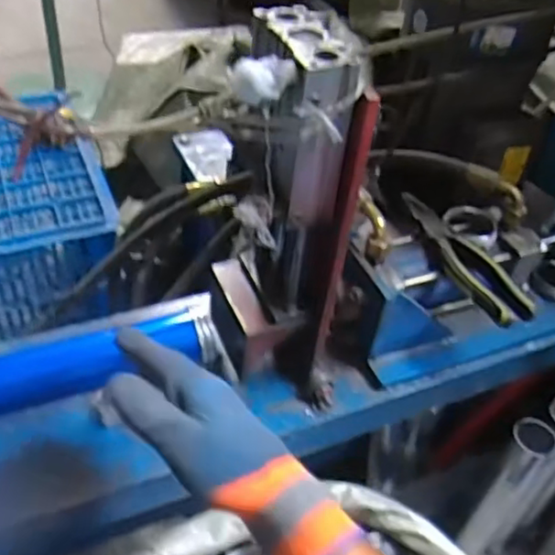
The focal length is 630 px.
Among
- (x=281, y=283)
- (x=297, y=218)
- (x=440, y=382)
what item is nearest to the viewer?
(x=297, y=218)

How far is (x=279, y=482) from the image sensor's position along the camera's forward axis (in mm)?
378

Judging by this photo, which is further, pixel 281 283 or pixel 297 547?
pixel 281 283

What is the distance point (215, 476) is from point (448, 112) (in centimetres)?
59.3

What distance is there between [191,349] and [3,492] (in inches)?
7.73

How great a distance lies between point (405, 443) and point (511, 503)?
0.172 meters

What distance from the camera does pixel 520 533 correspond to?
95.9 centimetres

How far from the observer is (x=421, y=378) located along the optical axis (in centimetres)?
64.9

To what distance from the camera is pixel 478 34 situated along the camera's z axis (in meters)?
0.727

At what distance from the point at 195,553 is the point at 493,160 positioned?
552 millimetres

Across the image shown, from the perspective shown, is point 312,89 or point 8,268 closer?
point 312,89

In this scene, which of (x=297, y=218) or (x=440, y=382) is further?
(x=440, y=382)

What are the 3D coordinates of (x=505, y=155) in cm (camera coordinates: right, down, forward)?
(28.0, -15.1, 77.6)

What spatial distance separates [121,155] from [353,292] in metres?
0.913

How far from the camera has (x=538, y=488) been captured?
0.837 meters

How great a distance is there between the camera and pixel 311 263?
1.740 feet

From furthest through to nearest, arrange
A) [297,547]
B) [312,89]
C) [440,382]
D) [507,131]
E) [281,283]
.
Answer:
1. [507,131]
2. [440,382]
3. [281,283]
4. [312,89]
5. [297,547]

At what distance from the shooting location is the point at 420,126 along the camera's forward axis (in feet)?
2.661

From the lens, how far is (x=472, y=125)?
31.81 inches

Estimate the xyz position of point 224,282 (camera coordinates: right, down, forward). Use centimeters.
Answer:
(-5.0, 0.5, 59.3)

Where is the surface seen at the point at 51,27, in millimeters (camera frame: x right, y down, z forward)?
(-609, -674, 1670)

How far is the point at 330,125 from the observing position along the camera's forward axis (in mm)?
420

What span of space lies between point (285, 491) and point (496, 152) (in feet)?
1.783
